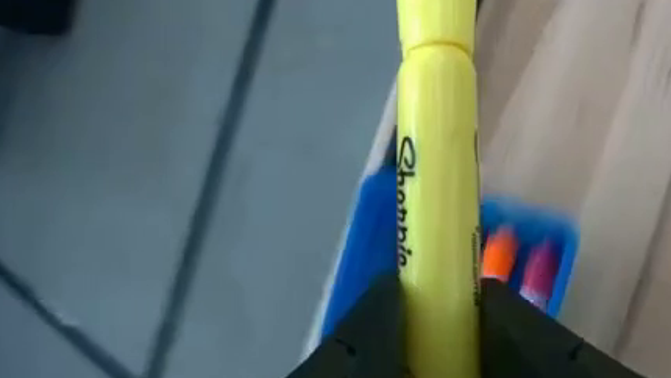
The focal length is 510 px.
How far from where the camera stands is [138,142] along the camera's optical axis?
1.835 metres

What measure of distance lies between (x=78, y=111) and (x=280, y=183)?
40.94 inches

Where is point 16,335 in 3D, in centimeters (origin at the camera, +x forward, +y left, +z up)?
(212.9, 124.5, -57.8)

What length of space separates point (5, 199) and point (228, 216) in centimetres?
127.5

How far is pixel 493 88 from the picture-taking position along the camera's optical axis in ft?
0.950

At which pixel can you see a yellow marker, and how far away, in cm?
(437, 161), 9.5 cm

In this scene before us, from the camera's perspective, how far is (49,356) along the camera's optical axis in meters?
1.992

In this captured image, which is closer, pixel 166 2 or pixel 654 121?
pixel 654 121

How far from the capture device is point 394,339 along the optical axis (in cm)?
7.4

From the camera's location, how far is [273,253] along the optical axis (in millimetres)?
1448

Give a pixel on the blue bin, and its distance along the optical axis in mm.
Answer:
[525,222], 240 mm

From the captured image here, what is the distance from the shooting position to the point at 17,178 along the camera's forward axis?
224.7 centimetres

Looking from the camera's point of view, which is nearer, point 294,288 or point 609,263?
point 609,263

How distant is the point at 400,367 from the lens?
0.221 feet

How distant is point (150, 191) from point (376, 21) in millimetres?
950

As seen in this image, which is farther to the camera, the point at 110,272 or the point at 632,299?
the point at 110,272

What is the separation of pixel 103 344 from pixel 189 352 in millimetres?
420

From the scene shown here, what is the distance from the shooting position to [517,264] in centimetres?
26.0

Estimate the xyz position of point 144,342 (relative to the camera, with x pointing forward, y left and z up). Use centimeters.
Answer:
(170.7, 61.3, -50.1)
